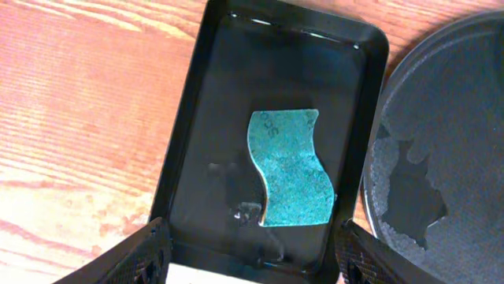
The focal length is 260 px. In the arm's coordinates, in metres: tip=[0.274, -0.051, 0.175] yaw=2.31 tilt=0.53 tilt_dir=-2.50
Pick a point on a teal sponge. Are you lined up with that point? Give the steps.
Teal sponge: at (290, 170)
Spot straight below the gripper: (243, 186)
Error right in the picture ≈ 0.049 m
Error up in the picture ≈ 0.016 m
Picture right, in the arm's axes = (cos(yaw), sin(yaw)) = (cos(2.31), sin(2.31)) = (-0.674, 0.739)
Picture up, in the arm's axes = (-sin(yaw), cos(yaw)) = (-0.739, -0.674)
Move = error right × picture right + error up × picture up = 0.049 × (-0.674, 0.739) + 0.016 × (-0.739, -0.674) = (-0.045, 0.025) m
New position = tip + move = (0.274, -0.051) + (-0.045, 0.025) = (0.229, -0.026) m
Distance to move = √((-0.045)² + 0.025²) = 0.051 m
Lined up (within 0.02 m)? 0.051 ≥ 0.02, so no
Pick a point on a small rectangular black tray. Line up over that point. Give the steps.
Small rectangular black tray: at (197, 118)
Spot straight below the gripper: (243, 186)
Error right in the picture ≈ -0.051 m
Error up in the picture ≈ 0.073 m
Picture right, in the arm's axes = (cos(yaw), sin(yaw)) = (cos(2.31), sin(2.31)) = (-0.674, 0.739)
Picture up, in the arm's axes = (-sin(yaw), cos(yaw)) = (-0.739, -0.674)
Move = error right × picture right + error up × picture up = -0.051 × (-0.674, 0.739) + 0.073 × (-0.739, -0.674) = (-0.020, -0.087) m
New position = tip + move = (0.274, -0.051) + (-0.020, -0.087) = (0.254, -0.138) m
Distance to move = √((-0.020)² + (-0.087)²) = 0.089 m
Lined up before moving (within 0.02 m)? 0.089 ≥ 0.02, so no
